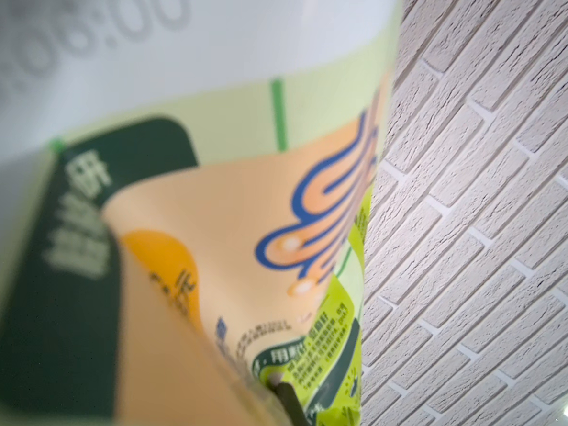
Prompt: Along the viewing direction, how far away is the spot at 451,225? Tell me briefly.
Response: In this image, the depth of the spot at 451,225 is roughly 21.5 inches.

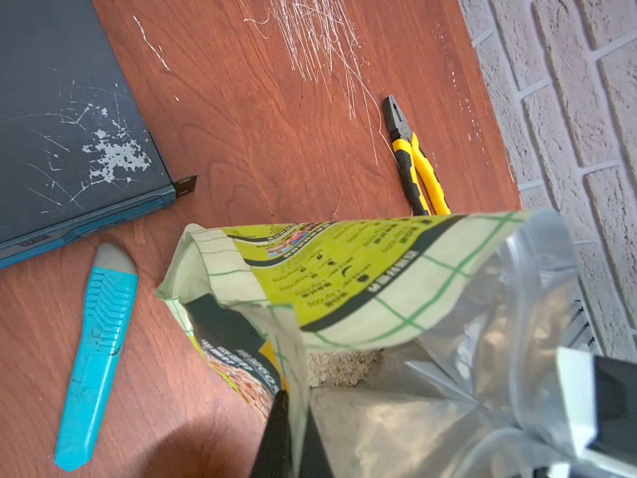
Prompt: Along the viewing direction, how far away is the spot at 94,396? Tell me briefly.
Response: In this image, the depth of the spot at 94,396 is roughly 7.2 inches.

